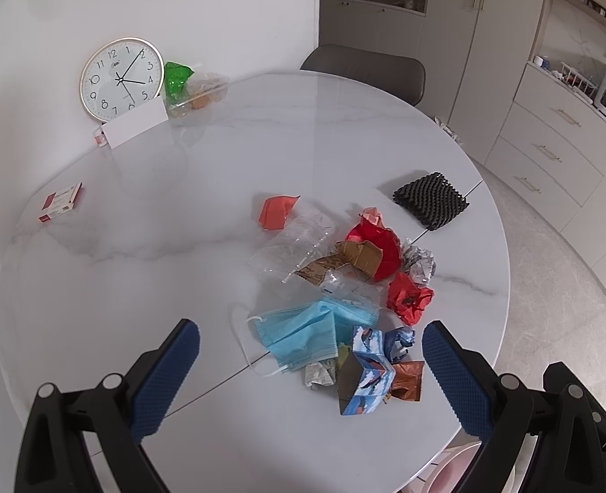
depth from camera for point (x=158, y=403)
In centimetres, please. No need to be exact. ~7 centimetres
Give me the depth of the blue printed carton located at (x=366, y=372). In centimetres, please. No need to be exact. ~25 centimetres
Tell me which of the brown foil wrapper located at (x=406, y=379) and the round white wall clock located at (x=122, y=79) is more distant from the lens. the round white wall clock
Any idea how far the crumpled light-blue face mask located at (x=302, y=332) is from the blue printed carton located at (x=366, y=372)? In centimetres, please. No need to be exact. ~9 centimetres
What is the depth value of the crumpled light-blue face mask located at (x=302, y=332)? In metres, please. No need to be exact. ~0.30 metres
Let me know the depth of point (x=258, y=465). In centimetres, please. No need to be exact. ~24 centimetres
